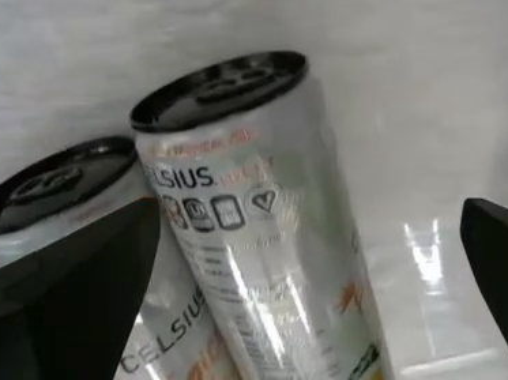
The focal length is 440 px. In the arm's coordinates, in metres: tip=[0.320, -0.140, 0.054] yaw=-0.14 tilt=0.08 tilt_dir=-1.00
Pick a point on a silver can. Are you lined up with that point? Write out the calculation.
Silver can: at (256, 229)
Going straight down, the gripper lands at: (303, 198)
Error right in the picture ≈ -0.012 m
Error up in the picture ≈ -0.007 m
Picture right, in the arm's axes = (cos(yaw), sin(yaw)) = (cos(-0.14), sin(-0.14)) = (0.990, -0.140)
Picture up, in the arm's axes = (-sin(yaw), cos(yaw)) = (0.140, 0.990)
Move = error right * picture right + error up * picture up = -0.012 * (0.990, -0.140) + (-0.007) * (0.140, 0.990) = (-0.013, -0.005) m
Target = tip + move = (0.320, -0.140) + (-0.013, -0.005) = (0.307, -0.145) m
Distance to move = sqrt((-0.013)^2 + (-0.005)^2) = 0.014 m
Lined up (within 0.02 m)? 0.014 < 0.02, so yes
